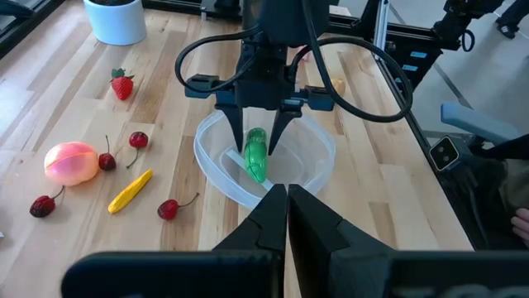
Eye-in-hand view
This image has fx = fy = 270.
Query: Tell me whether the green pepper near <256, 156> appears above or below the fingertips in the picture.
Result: above
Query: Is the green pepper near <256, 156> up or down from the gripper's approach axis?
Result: down
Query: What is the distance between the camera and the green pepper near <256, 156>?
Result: 0.343 m
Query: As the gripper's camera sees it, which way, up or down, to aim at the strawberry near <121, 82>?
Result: up
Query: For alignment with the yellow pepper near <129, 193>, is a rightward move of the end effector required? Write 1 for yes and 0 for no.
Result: 0
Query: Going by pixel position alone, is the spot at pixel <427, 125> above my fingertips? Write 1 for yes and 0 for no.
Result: 1
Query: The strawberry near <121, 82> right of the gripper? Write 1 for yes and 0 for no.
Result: 0
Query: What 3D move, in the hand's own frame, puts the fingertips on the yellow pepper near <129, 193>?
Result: left by 0.178 m, down by 0.103 m and forward by 0.191 m
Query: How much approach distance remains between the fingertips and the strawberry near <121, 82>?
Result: 0.336 m
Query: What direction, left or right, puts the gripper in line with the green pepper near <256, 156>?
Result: left
